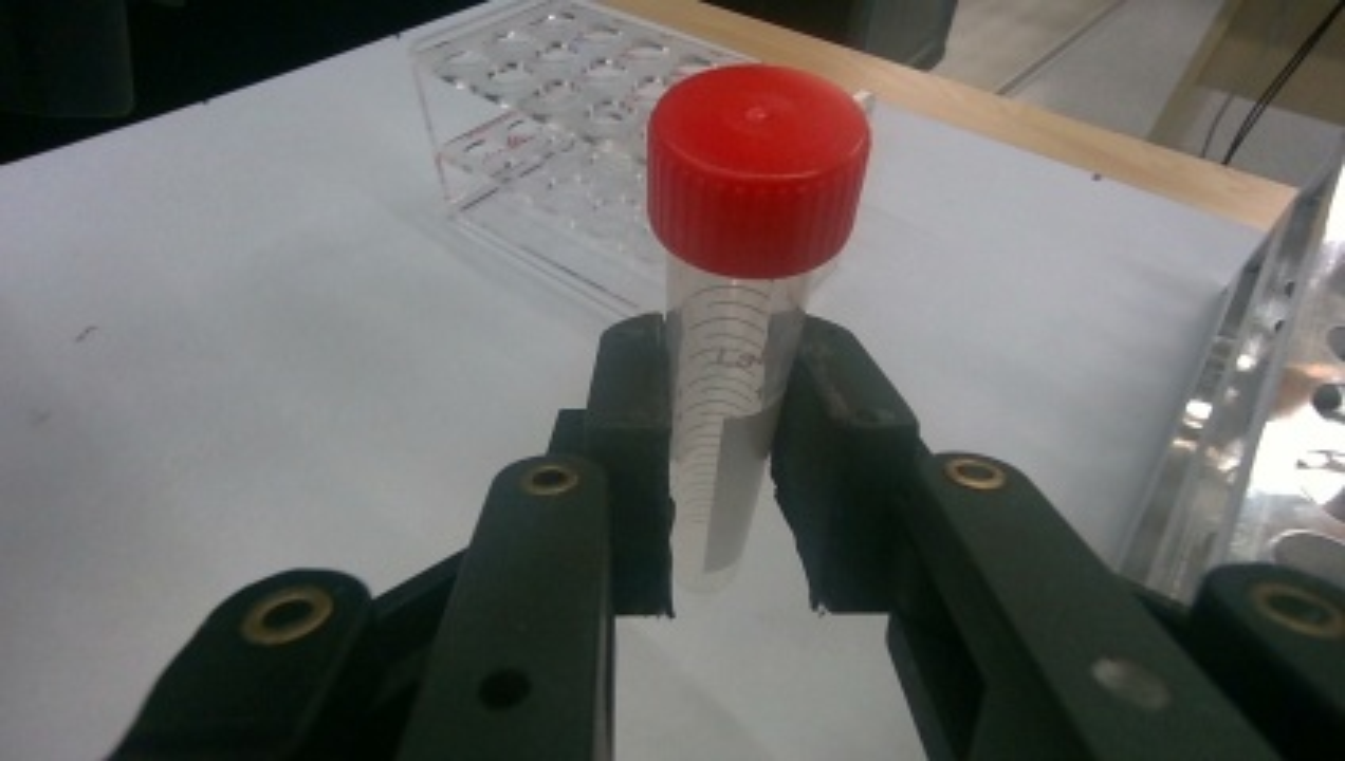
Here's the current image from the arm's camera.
In camera coordinates, the red cap has a depth of 0.058 m.
To grasp the red cap, the gripper must open about 0.018 m.
